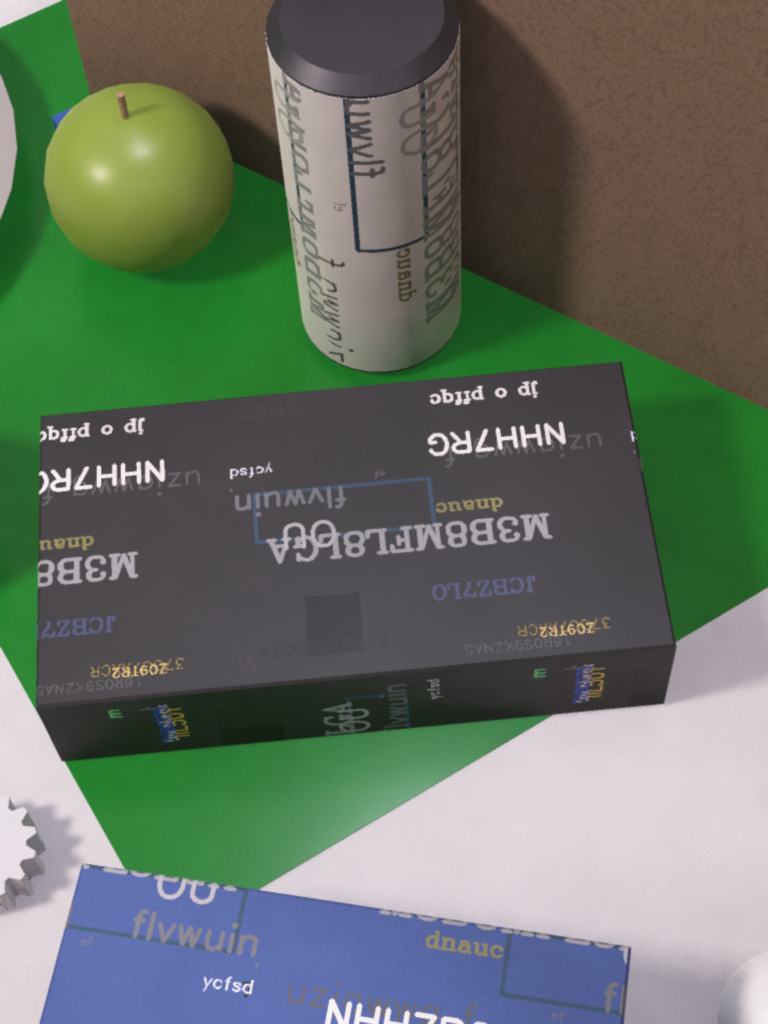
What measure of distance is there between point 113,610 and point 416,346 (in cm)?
13.9

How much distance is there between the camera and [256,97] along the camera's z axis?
596 millimetres

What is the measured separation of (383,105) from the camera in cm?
47.5

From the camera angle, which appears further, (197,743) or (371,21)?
(197,743)

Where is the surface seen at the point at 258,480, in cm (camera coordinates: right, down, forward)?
(-3.7, -0.9, 52.0)

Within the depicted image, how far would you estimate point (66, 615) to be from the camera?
0.499 metres

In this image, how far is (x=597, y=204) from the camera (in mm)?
539

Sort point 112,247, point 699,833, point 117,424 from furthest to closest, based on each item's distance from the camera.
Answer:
point 112,247, point 117,424, point 699,833

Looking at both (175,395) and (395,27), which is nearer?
(395,27)

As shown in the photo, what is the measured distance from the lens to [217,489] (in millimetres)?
519

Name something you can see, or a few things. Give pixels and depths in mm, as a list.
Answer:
- box (346, 563): 504 mm

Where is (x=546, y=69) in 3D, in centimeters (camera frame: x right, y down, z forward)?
(4.6, -12.6, 50.6)

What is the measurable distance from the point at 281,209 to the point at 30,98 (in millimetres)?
110

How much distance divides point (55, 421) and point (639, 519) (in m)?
0.176

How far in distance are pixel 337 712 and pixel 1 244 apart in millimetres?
224

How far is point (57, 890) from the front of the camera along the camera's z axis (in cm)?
49.8

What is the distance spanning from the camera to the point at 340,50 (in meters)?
0.475

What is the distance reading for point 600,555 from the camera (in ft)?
1.647
